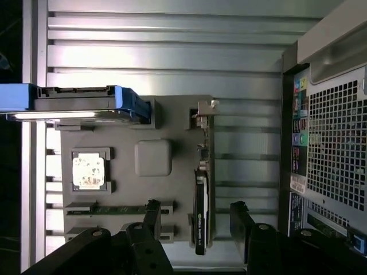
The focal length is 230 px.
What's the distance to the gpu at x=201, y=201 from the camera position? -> 24.5 centimeters.
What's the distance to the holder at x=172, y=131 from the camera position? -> 32.0 centimeters.
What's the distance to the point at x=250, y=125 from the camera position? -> 32.3 centimeters.
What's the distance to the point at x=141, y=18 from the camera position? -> 32.2 centimeters.
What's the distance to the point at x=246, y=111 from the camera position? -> 32.3 centimeters.
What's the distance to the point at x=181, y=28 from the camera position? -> 32.1 centimeters.
